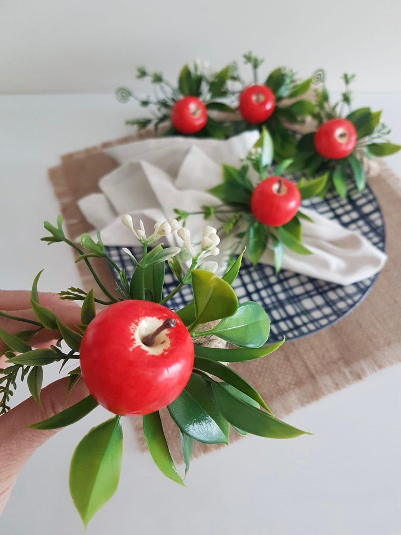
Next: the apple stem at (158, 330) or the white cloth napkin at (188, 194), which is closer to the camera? The apple stem.
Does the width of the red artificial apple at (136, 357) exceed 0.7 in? yes
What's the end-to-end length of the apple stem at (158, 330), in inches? I'd say 0.5 in.
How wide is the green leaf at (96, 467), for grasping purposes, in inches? Approximately 0.6 in.
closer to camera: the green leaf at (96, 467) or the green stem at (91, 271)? Pretty sure it's the green leaf.
